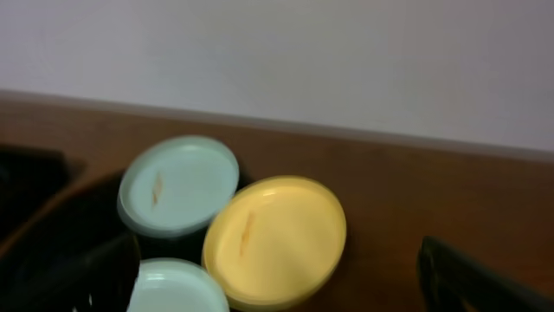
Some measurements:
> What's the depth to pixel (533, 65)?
approximately 481mm
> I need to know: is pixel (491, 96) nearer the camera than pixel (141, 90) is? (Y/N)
Y
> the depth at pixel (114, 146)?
approximately 579mm
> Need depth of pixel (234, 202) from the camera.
approximately 411mm
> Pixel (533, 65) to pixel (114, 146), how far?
approximately 796mm
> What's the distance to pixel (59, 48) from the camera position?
approximately 652mm
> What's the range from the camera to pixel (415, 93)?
approximately 550mm
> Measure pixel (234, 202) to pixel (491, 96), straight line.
approximately 514mm
